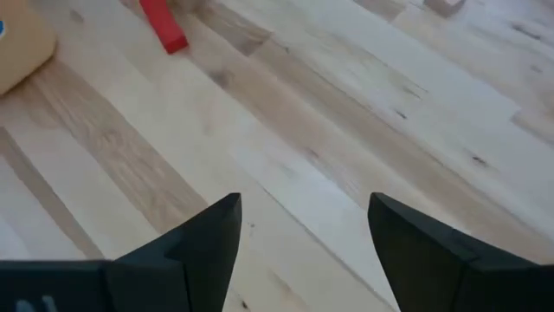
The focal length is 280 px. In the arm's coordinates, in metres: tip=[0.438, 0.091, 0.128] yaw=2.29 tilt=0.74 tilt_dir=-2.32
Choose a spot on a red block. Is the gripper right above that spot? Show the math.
Red block: at (166, 27)
Spot straight below the gripper: (308, 240)
Error right in the picture ≈ -0.142 m
Error up in the picture ≈ 0.217 m
Picture right, in the arm's axes = (cos(yaw), sin(yaw)) = (cos(2.29), sin(2.29)) = (-0.659, 0.752)
Picture up, in the arm's axes = (-sin(yaw), cos(yaw)) = (-0.752, -0.659)
Move = error right × picture right + error up × picture up = -0.142 × (-0.659, 0.752) + 0.217 × (-0.752, -0.659) = (-0.070, -0.250) m
Goal = tip + move = (0.438, 0.091) + (-0.070, -0.250) = (0.368, -0.159) m
Distance to move = √((-0.070)² + (-0.250)²) = 0.260 m
Lined up (within 0.02 m)? 0.260 ≥ 0.02, so no
